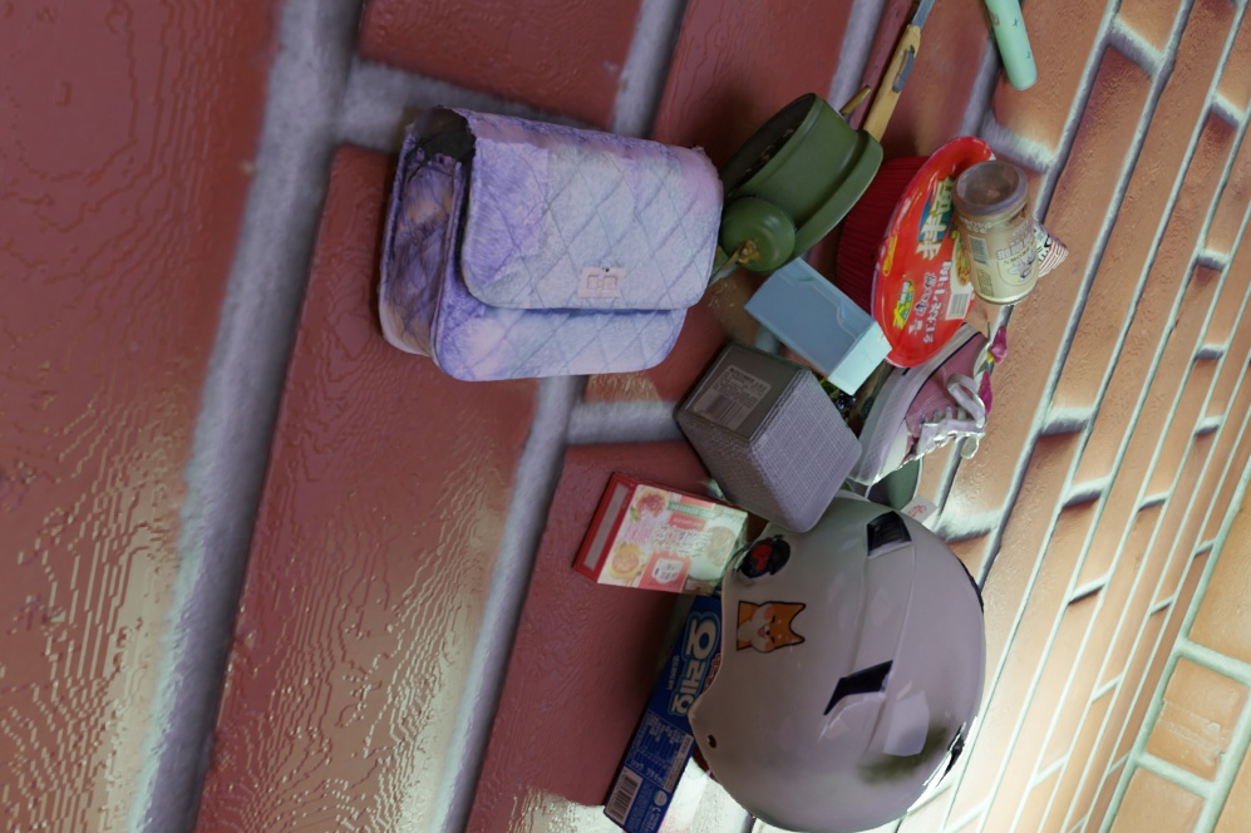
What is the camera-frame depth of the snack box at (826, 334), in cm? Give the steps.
Edge pixels: (765, 280), (873, 371)
Actual size across the line of sight ~ 10.0 cm
Size in pixels = sqrt((873 - 765)**2 + (371 - 280)**2) = 141 px
Focal length ~ 1150 px
Distance = focal length * actual size / size in pixels = 1150 * 10.0 / 141 = 81.6 cm
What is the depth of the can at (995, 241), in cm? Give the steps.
Edge pixels: (984, 161), (1010, 304)
Actual size across the line of sight ~ 11.6 cm
Size in pixels = sqrt((1010 - 984)**2 + (304 - 161)**2) = 145 px
Distance = focal length * actual size / size in pixels = 1150 * 11.6 / 145 = 92.0 cm
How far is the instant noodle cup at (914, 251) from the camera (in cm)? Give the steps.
Edge pixels: (944, 143), (914, 367)
Actual size across the line of sight ~ 18.6 cm
Size in pixels = sqrt((944 - 914)**2 + (367 - 143)**2) = 226 px
Distance = focal length * actual size / size in pixels = 1150 * 18.6 / 226 = 94.6 cm
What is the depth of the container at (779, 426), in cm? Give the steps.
Edge pixels: (694, 383), (838, 491)
Actual size across the line of sight ~ 13.4 cm
Size in pixels = sqrt((838 - 694)**2 + (491 - 383)**2) = 180 px
Distance = focal length * actual size / size in pixels = 1150 * 13.4 / 180 = 85.6 cm
